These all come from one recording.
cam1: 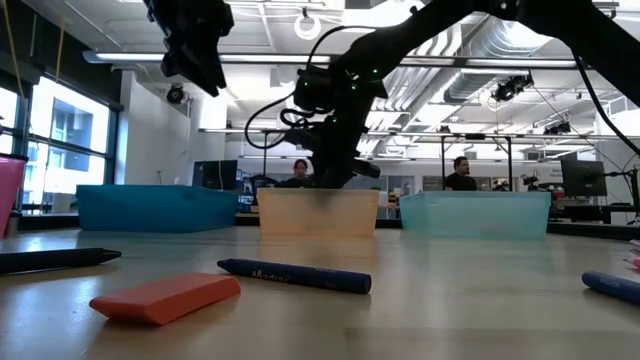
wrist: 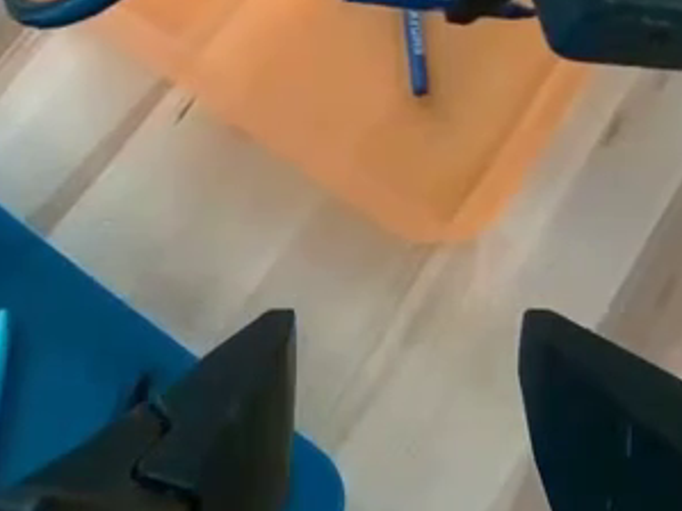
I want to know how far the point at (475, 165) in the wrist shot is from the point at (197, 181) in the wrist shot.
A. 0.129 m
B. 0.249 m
A
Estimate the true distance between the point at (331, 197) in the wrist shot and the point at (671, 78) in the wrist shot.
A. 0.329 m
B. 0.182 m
B
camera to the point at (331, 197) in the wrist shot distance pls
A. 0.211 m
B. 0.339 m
B
